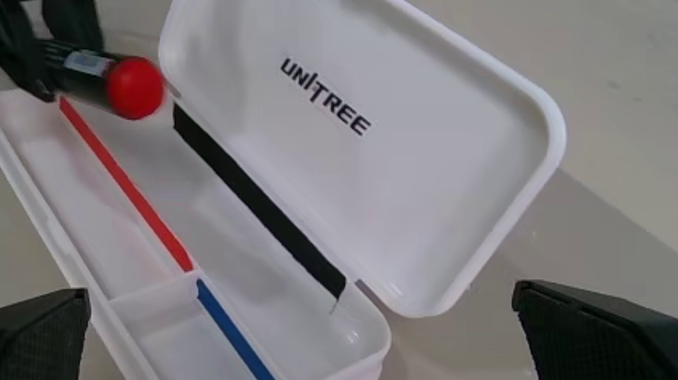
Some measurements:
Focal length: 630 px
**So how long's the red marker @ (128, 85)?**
Estimated 1.8 inches.

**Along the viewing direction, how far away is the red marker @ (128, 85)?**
The camera is 9.4 inches from the red marker @ (128, 85).

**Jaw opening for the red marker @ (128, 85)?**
Close to 0.8 inches.

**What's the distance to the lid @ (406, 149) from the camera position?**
Approximately 9.3 inches.

